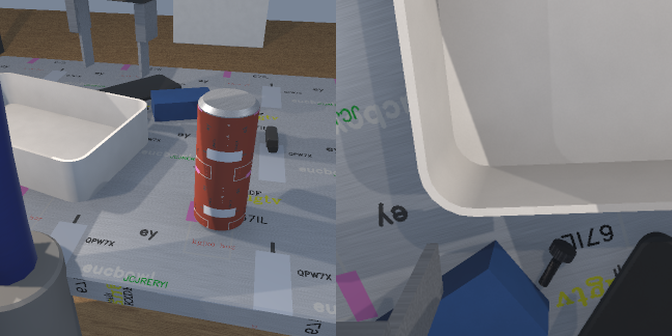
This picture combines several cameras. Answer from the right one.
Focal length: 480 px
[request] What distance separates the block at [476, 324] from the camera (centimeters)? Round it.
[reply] 25 centimeters.
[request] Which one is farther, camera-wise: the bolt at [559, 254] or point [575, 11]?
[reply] The bolt at [559, 254].
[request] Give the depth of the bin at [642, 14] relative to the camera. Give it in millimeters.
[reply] 216 millimeters.
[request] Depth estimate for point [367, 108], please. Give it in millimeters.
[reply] 250 millimeters.
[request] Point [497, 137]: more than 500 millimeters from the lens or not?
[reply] No.
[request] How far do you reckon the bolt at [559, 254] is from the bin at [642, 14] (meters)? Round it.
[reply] 0.13 meters.
